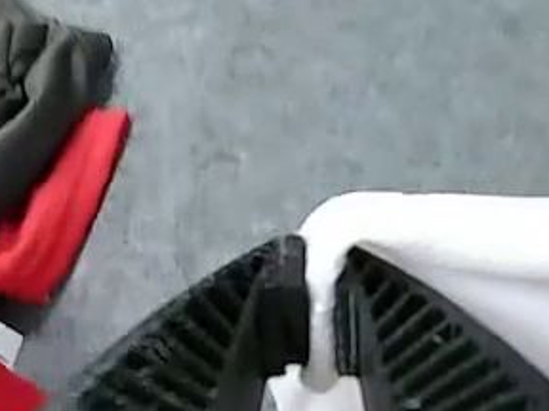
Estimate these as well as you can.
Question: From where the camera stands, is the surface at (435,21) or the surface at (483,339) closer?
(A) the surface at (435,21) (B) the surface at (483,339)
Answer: B

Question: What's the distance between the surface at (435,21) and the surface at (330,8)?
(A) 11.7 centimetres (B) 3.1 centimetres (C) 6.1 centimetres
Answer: C

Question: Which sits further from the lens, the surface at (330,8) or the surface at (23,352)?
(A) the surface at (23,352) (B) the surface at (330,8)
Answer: B

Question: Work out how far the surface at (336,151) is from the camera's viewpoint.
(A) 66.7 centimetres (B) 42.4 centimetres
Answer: B

